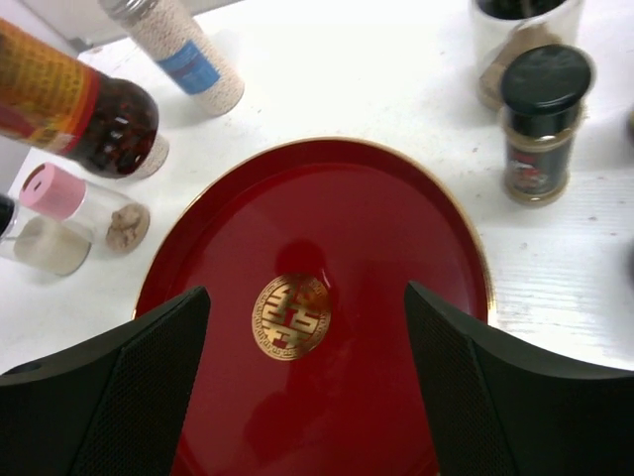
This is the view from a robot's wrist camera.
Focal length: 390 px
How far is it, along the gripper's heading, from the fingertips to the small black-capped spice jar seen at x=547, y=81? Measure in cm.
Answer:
9.4
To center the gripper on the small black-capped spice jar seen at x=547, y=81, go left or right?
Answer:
right
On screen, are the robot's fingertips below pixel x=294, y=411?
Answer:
no
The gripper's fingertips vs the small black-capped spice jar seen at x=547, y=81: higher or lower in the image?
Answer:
lower
